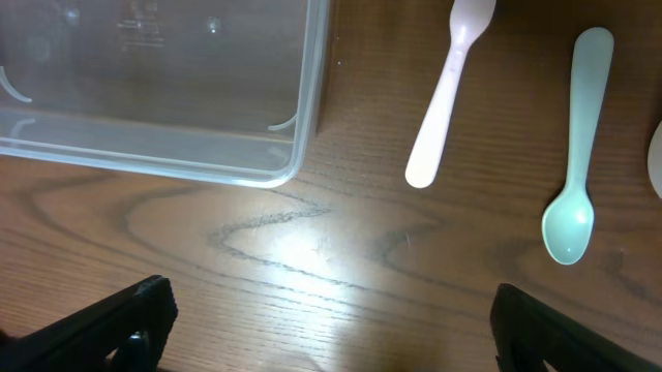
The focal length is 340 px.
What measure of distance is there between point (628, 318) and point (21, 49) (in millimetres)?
532

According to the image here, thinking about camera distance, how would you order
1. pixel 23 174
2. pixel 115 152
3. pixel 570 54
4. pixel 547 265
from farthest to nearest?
pixel 23 174 > pixel 115 152 > pixel 547 265 > pixel 570 54

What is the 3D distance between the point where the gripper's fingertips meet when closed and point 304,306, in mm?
215

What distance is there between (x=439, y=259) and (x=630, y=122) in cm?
16.0

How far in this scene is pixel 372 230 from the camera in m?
0.27

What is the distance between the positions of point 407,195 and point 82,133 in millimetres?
280

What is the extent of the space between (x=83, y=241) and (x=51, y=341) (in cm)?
31.0

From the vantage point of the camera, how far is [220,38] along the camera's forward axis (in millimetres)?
250

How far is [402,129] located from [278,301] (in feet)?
0.60

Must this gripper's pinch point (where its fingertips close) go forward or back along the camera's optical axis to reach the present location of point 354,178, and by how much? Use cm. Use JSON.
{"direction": "forward", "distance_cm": 16.7}

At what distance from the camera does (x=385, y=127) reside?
0.818 feet

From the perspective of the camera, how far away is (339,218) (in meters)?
0.27

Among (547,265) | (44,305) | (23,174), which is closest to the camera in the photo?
(547,265)

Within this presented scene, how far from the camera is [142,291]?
3.31 inches

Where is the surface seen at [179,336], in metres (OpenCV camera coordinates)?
(-0.145, 0.148, 0.326)

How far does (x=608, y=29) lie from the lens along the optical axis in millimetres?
214

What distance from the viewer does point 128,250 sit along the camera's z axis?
310mm

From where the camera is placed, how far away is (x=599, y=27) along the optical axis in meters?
0.21

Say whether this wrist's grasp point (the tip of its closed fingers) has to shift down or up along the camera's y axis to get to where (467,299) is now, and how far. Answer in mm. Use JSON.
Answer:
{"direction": "down", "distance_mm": 59}

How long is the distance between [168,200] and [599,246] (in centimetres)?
34.5

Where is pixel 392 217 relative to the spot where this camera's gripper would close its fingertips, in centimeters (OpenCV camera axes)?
(5.1, -0.9, 17.0)

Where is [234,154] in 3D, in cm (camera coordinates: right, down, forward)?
(-7.5, -2.4, 26.9)

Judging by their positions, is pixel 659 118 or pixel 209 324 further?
pixel 209 324

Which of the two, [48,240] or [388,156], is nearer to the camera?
[388,156]

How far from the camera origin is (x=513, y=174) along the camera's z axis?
243 mm

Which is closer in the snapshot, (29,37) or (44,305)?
(29,37)

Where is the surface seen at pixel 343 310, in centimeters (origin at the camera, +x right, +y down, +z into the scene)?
(1.4, 11.0, 29.2)
